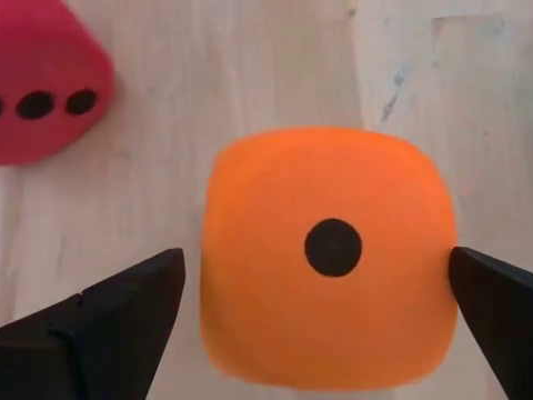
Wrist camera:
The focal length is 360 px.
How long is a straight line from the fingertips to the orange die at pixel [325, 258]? 1.0 centimeters.
